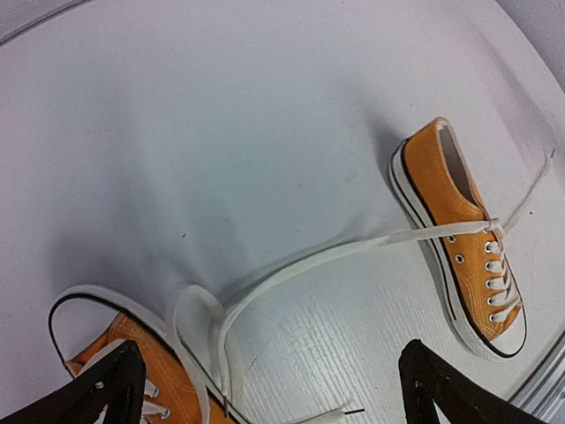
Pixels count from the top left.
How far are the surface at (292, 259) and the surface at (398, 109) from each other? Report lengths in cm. 20.3 cm
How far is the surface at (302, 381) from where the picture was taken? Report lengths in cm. 22.1 cm
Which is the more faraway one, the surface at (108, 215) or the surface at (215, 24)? The surface at (215, 24)
